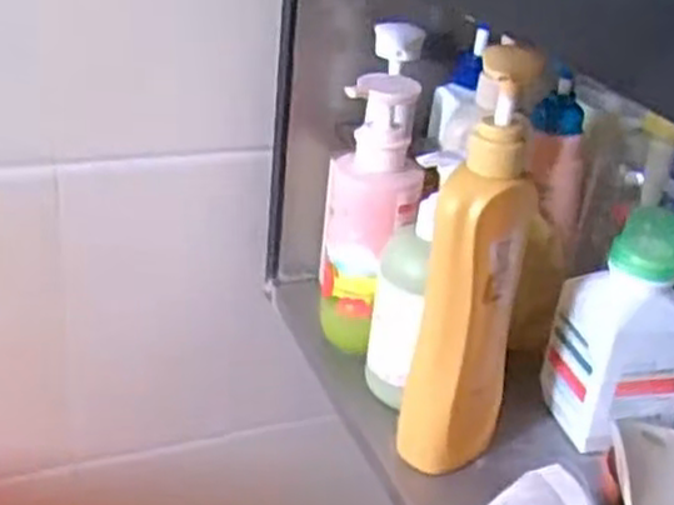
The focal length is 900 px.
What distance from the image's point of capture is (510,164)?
1.624 ft

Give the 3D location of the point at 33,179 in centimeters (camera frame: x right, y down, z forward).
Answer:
(-23.2, -5.6, 68.9)

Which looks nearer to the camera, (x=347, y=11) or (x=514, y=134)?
(x=514, y=134)

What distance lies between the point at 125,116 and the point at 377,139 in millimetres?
213

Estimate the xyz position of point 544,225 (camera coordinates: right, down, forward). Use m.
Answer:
(0.155, -0.020, 0.670)

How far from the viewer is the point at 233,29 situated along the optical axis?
0.710 meters

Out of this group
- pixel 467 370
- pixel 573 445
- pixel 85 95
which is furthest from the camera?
pixel 85 95

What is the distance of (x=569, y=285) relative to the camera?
61.0cm

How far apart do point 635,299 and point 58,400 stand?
493mm

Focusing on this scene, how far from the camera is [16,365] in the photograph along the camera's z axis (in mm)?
754

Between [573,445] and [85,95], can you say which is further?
[85,95]

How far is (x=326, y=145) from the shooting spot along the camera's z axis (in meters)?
0.750

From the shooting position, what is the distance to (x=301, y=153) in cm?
75.6

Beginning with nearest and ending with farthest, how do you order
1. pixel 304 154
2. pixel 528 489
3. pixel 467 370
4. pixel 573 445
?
1. pixel 528 489
2. pixel 467 370
3. pixel 573 445
4. pixel 304 154

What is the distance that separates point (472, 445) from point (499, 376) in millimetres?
49

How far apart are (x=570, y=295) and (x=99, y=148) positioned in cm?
37.4

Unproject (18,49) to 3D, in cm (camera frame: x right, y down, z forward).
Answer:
(-23.0, -14.7, 65.0)

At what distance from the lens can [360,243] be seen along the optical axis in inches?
24.66

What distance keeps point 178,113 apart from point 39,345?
229mm

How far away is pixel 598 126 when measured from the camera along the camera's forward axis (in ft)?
2.089

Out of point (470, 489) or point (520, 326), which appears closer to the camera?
point (470, 489)

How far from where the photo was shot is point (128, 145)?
0.712m

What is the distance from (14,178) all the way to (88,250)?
0.088m
